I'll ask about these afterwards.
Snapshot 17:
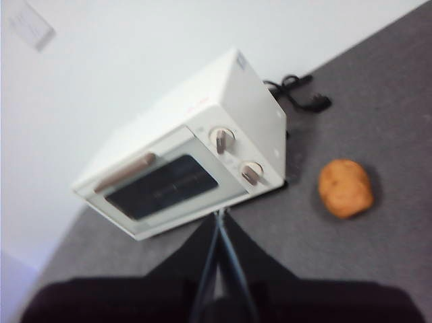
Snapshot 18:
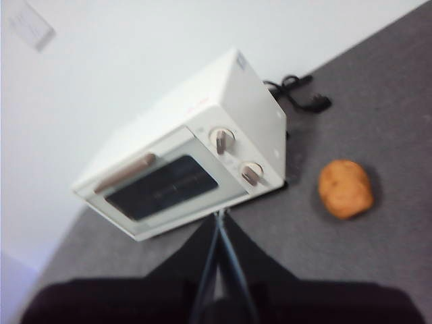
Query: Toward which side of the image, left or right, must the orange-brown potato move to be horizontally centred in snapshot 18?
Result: left
